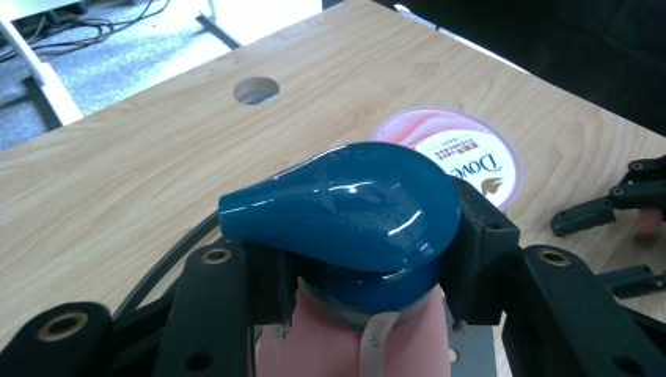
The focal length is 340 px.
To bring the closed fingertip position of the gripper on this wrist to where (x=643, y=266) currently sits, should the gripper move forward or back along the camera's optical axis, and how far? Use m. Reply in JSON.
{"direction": "forward", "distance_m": 0.093}

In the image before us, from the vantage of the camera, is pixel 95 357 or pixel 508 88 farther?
pixel 508 88

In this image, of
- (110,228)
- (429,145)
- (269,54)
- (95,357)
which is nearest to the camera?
(95,357)

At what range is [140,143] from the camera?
321 millimetres

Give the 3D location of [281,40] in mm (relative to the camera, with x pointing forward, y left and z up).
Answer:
(431, 65, 189)

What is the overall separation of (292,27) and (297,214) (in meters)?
0.44

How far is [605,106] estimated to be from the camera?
1054mm

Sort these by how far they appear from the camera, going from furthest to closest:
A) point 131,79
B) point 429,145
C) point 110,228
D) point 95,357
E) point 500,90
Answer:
point 131,79 → point 500,90 → point 110,228 → point 429,145 → point 95,357

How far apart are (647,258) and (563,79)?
107.3 centimetres

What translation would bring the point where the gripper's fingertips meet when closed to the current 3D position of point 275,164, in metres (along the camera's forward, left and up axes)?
(0.193, 0.061, 0.030)

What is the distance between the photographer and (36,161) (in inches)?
12.05

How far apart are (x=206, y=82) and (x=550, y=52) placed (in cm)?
114.4

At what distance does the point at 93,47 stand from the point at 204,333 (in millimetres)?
1900

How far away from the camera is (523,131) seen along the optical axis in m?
0.34

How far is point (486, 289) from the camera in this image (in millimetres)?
76

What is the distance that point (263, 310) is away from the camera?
0.256 ft

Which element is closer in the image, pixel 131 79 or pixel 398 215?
pixel 398 215

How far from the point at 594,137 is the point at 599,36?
35.82 inches

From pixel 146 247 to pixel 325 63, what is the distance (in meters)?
0.27

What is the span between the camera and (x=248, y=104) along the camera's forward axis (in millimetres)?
359

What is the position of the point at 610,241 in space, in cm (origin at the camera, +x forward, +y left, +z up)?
(26.2, -21.5, -4.1)

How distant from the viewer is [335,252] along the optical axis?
2.74 inches

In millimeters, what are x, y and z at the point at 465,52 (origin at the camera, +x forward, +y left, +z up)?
(418, -163, 168)

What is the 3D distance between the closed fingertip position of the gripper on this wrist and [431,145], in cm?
12.5

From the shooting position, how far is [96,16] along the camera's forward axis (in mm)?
1662

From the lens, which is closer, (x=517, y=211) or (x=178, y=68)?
(x=517, y=211)

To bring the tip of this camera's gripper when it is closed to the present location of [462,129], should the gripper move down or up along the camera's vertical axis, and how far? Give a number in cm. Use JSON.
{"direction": "up", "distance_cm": 4.7}
